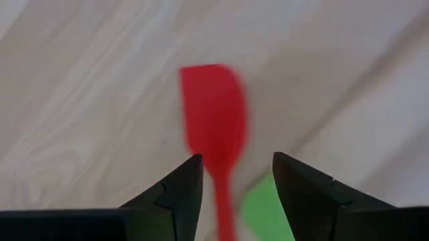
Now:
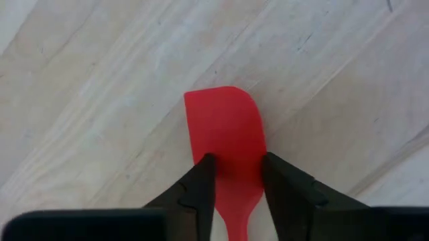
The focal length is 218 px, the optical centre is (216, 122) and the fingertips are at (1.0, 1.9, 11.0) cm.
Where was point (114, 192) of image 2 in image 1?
[104, 158]
